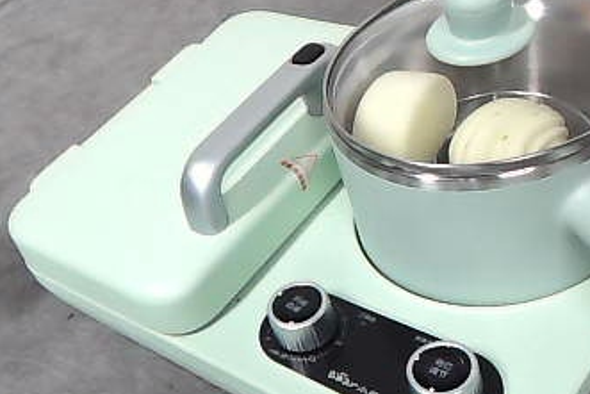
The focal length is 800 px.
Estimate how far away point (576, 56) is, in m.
0.40
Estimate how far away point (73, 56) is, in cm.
80.1
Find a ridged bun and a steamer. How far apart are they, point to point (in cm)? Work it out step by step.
Ridged bun: pixel (508, 129), depth ≈ 38.6 cm
Steamer: pixel (482, 227), depth ≈ 35.9 cm
Gap in the image plane ≈ 5.3 cm
Depth gap = 38.6 − 35.9 = 2.7 cm
Distance = √(gap in the image plane² + depth gap²) = √(5.3² + 2.7²) = 5.9 cm
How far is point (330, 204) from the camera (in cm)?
47.9
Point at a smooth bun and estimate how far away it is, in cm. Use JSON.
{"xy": [401, 111], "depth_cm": 41.2}
